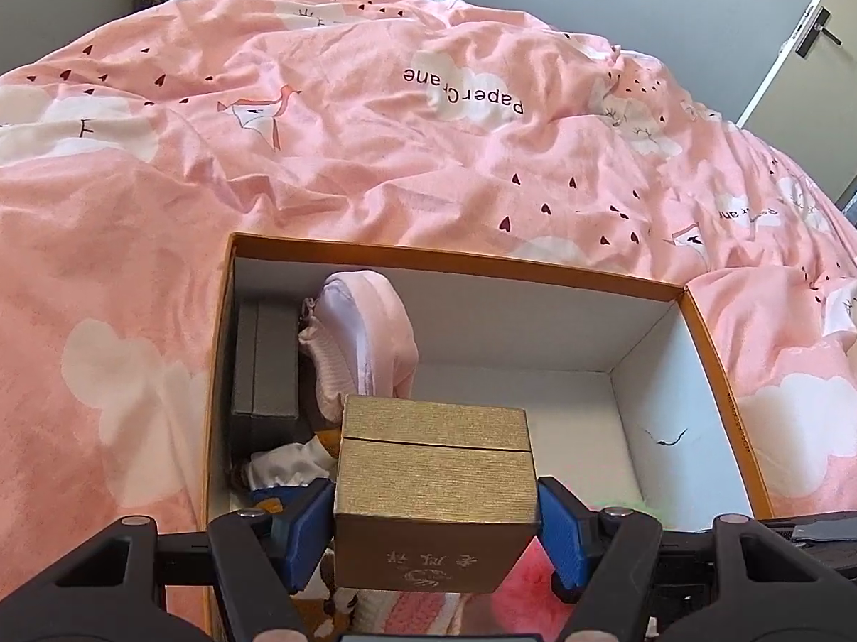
Does the gold gift box seen at (x=435, y=485) have a width smaller than 3 cm?
No.
Up or down: where is the gold gift box seen at (x=435, y=485) in the image relative to the orange-rimmed cardboard box seen at (x=456, y=258)?
down
If the gold gift box seen at (x=435, y=485) were picked up and set down at the dark grey case seen at (x=263, y=358), which way would it have moved across the image: left or right?
left
The dark grey case seen at (x=263, y=358) is the destination. Which way should the orange-rimmed cardboard box seen at (x=456, y=258) be pushed: left or right?
left
Toward the dark grey case seen at (x=263, y=358) in the image: is the gold gift box seen at (x=435, y=485) moved up or down?
up
With respect to the camera, is the gold gift box seen at (x=435, y=485) moved farther or closer when it's brought to the orange-rimmed cardboard box seen at (x=456, y=258)?
farther
